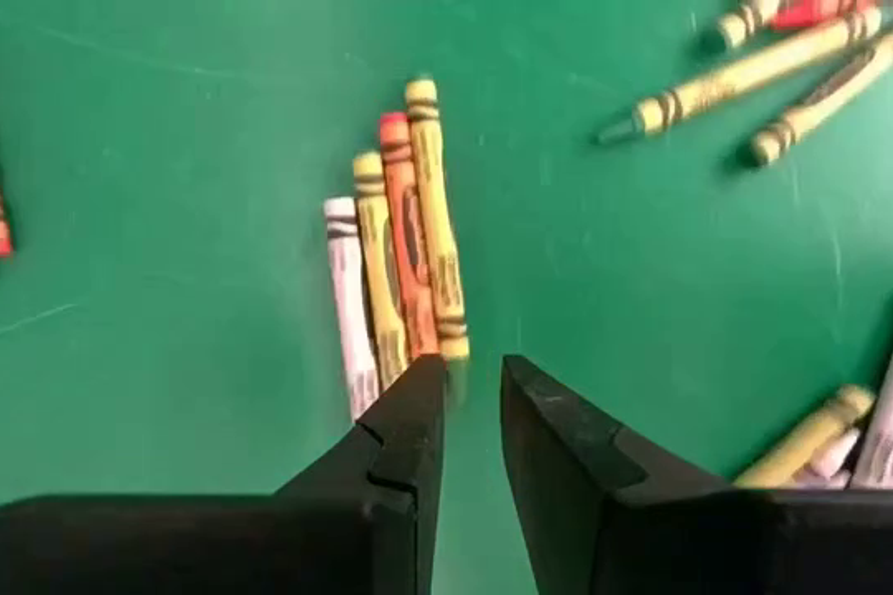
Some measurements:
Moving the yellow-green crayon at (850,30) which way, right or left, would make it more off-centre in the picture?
right
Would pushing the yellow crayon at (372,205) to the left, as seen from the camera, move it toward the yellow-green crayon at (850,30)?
no
